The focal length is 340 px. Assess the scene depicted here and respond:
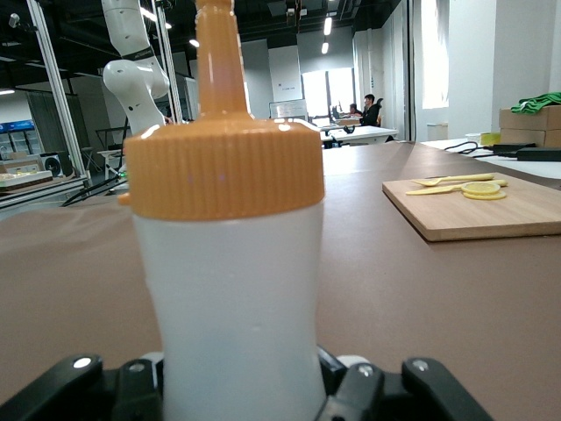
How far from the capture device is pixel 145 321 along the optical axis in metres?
0.31

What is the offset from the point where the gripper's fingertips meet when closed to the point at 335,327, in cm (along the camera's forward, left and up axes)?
(10.7, -5.3, -3.3)

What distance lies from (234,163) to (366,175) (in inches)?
34.59

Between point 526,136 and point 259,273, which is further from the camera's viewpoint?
point 526,136

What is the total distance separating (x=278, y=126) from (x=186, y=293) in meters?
0.04

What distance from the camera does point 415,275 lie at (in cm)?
34.2

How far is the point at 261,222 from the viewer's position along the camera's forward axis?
7.0 cm

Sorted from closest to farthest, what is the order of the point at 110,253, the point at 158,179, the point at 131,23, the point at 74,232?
the point at 158,179 → the point at 110,253 → the point at 74,232 → the point at 131,23

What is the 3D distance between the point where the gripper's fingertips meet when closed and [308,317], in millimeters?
86

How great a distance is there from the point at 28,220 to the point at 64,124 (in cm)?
125.1

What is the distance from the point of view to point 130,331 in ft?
0.98

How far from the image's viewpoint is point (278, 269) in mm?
74

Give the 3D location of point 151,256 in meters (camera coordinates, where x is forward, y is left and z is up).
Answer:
(0.075, 0.029, -0.010)

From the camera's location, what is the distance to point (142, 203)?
0.07 metres

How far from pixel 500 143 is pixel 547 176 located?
1.539 feet

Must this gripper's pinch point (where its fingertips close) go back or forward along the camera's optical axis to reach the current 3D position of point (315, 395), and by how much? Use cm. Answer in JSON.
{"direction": "back", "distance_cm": 7.1}

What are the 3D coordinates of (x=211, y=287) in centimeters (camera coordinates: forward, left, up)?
(7.2, 1.5, -1.6)

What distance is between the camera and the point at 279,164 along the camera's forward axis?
0.229 feet

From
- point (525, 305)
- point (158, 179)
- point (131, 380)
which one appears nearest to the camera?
point (158, 179)

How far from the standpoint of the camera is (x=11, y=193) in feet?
5.20

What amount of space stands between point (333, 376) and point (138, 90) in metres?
1.09

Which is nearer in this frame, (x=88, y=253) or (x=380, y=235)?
(x=380, y=235)

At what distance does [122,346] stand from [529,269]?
379 mm

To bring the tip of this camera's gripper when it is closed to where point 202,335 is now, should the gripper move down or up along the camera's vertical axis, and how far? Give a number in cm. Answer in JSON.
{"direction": "up", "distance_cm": 3.2}

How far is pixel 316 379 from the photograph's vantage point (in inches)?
3.73

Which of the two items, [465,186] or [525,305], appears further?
[465,186]

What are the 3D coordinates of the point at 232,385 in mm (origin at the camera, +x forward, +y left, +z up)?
(78, 12, -40)
